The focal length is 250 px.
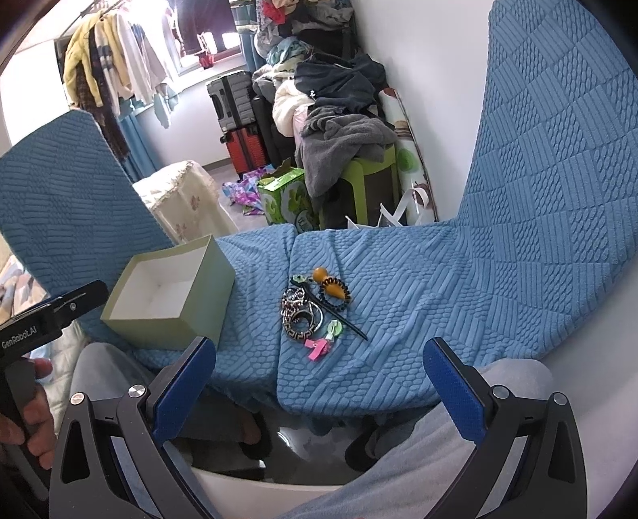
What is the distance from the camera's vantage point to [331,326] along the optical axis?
0.36 metres

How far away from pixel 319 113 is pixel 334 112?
58 millimetres

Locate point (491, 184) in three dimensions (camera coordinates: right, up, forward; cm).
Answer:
(29.4, 13.0, 33.5)

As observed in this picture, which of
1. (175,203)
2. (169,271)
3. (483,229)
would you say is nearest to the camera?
(483,229)

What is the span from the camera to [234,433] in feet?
1.63

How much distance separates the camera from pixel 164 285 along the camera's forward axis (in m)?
0.51

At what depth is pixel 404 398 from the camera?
276 mm

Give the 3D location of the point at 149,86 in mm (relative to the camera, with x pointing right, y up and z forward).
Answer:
(-896, 929, 838)

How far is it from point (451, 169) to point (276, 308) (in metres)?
0.60

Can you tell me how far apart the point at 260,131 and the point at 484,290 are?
1.58 meters

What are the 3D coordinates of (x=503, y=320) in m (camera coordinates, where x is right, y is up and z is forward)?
(0.292, -0.093, 0.303)

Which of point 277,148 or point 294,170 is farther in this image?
point 277,148

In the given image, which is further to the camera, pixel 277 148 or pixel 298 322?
pixel 277 148

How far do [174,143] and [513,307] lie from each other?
2.71 meters

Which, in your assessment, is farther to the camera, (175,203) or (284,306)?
(175,203)

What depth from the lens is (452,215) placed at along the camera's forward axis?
26.14 inches

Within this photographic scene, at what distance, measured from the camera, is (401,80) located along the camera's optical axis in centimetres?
75.2

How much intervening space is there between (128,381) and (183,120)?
2.37m

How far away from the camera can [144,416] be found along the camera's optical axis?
5.3 centimetres

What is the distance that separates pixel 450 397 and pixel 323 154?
0.74 m

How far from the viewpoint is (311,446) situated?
55.0 centimetres

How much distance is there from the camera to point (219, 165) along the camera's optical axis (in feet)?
7.34

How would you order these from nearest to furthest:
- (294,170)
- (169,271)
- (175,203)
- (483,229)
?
1. (483,229)
2. (169,271)
3. (175,203)
4. (294,170)
